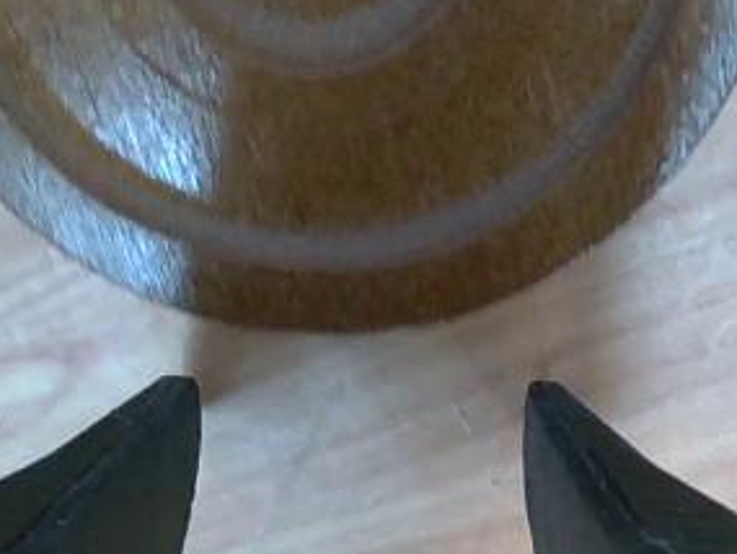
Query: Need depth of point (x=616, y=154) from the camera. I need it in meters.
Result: 0.126 m.
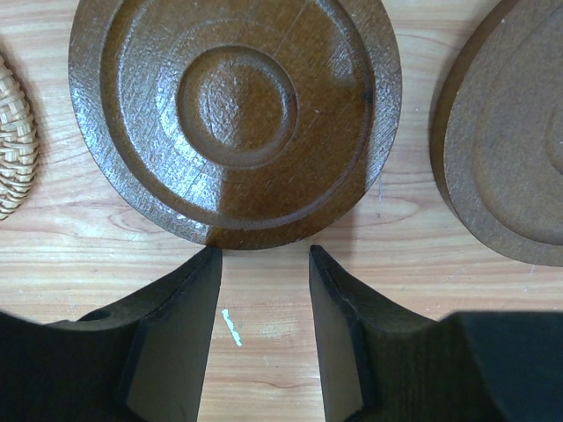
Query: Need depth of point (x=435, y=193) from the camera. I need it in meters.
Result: 0.134 m.
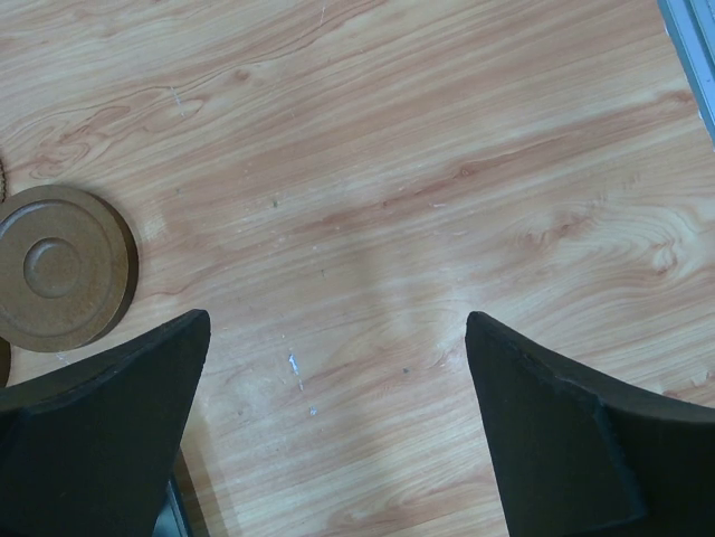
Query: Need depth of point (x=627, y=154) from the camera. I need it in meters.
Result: 0.268 m.
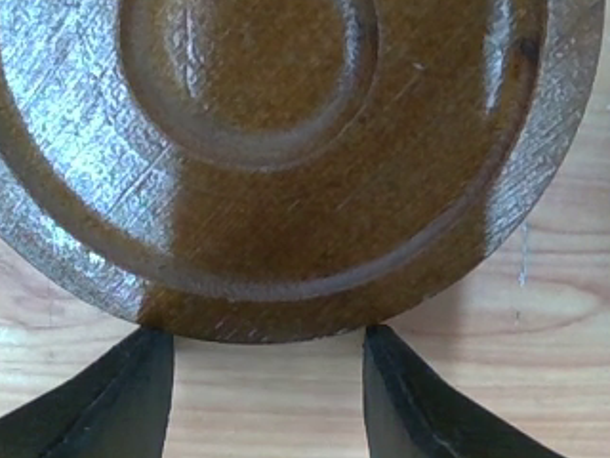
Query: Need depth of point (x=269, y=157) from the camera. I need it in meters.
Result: 0.123 m.
